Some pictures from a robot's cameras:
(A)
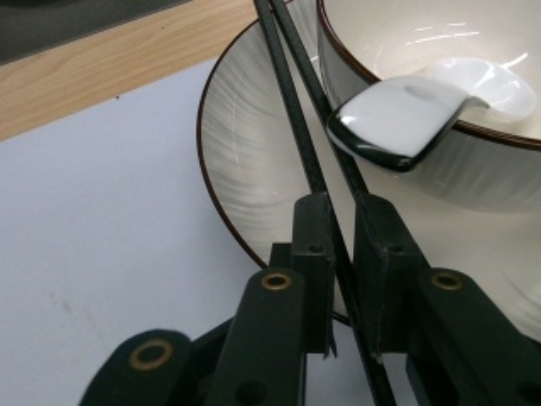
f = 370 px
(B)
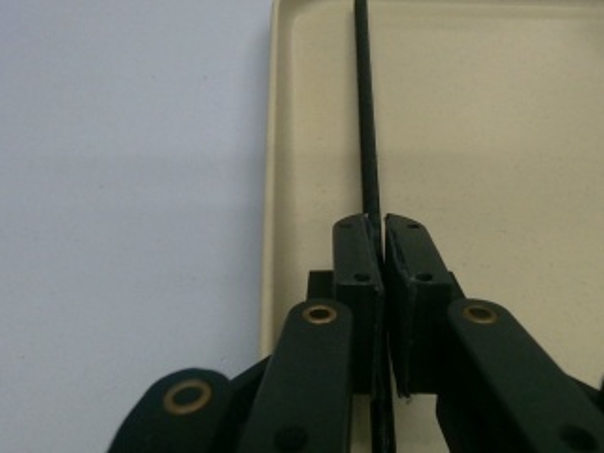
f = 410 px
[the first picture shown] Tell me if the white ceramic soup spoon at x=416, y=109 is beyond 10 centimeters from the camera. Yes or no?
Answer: no
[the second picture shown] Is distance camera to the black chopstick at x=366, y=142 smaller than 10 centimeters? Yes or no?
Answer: no
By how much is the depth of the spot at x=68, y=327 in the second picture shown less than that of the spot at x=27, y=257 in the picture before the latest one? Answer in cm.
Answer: 3.8 centimeters
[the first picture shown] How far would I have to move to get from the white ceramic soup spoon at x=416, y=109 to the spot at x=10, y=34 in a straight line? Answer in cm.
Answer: approx. 158.3 centimeters
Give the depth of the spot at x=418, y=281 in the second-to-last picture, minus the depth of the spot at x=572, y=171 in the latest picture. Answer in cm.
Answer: -6.8 centimeters
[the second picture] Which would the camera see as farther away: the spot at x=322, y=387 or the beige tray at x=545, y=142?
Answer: the beige tray at x=545, y=142
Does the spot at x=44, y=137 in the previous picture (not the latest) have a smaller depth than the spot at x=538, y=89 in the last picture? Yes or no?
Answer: no
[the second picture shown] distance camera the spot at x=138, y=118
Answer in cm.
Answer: approx. 15.2 centimeters
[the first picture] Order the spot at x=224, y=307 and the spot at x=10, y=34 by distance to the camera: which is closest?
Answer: the spot at x=224, y=307
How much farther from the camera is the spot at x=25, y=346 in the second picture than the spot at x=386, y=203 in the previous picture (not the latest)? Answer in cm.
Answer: 2.2 centimeters
